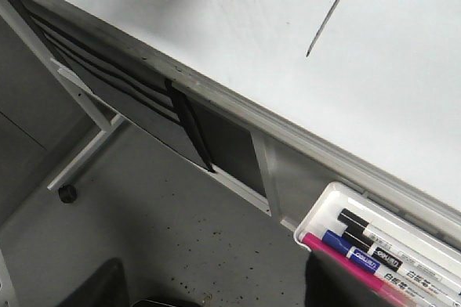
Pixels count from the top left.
### Would you need to slide right to line up with the marker at <425, 301>? (yes/no)
yes

### Would a 97 millimeters advance of the TCP along its approach vector fall short of the marker at <425, 301>? (yes/no)
yes

